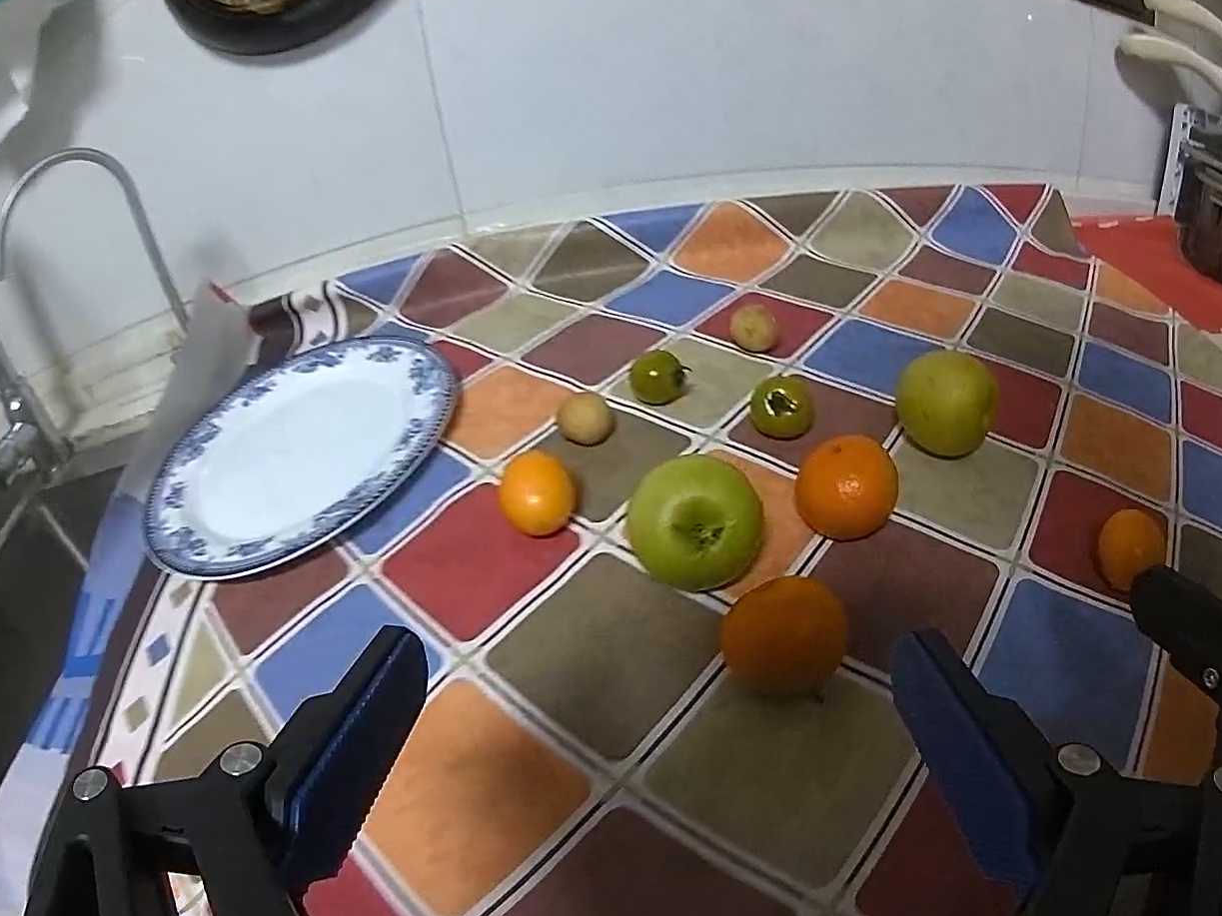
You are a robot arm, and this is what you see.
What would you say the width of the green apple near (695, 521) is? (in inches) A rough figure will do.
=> 2 in.
